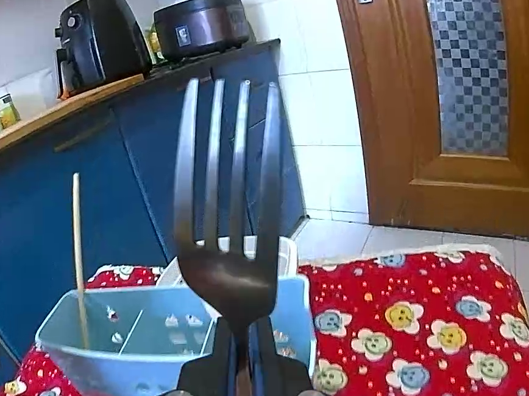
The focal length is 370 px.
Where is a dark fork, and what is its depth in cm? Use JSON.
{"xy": [237, 284], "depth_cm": 10.5}
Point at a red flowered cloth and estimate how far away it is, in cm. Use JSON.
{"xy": [420, 334], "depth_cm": 31.8}
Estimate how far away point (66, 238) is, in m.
0.713
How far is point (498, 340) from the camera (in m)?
0.273
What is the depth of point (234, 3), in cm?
107.3
